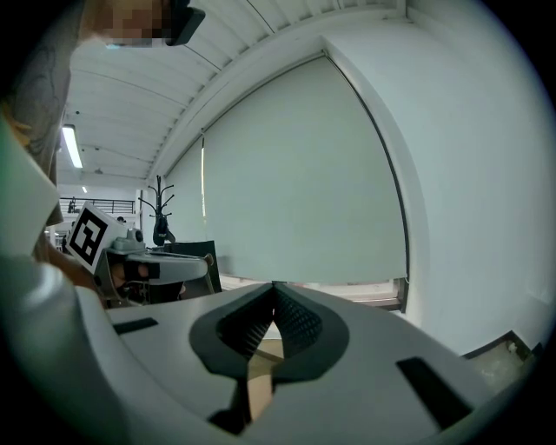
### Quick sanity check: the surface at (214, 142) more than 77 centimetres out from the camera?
Yes.

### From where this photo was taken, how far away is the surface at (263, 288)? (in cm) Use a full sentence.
The camera sees the surface at (263, 288) at a depth of 9.6 centimetres.

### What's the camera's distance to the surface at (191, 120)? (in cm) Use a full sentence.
The distance from the camera to the surface at (191, 120) is 132.8 centimetres.

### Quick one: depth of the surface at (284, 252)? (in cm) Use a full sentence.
By my estimate, the surface at (284, 252) is 89.6 centimetres from the camera.

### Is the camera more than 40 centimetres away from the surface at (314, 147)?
Yes.

